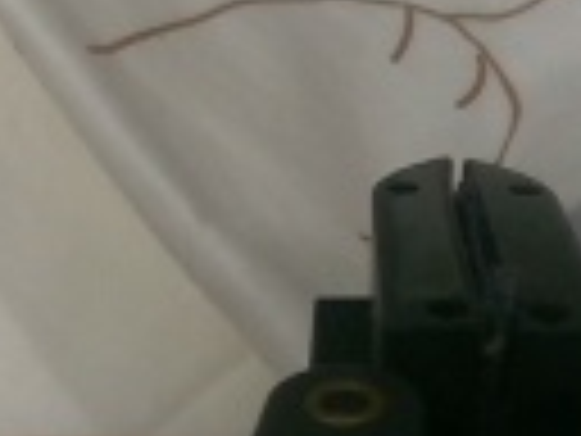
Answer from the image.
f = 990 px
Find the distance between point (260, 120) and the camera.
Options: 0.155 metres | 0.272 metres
0.155 metres
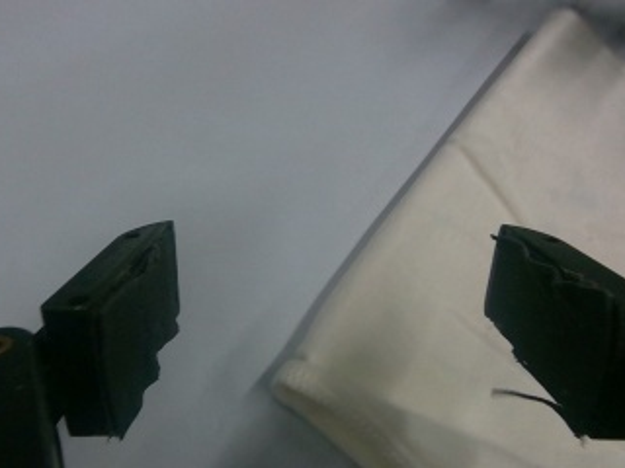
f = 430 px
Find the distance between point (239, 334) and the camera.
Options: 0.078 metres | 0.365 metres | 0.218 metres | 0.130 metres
0.130 metres
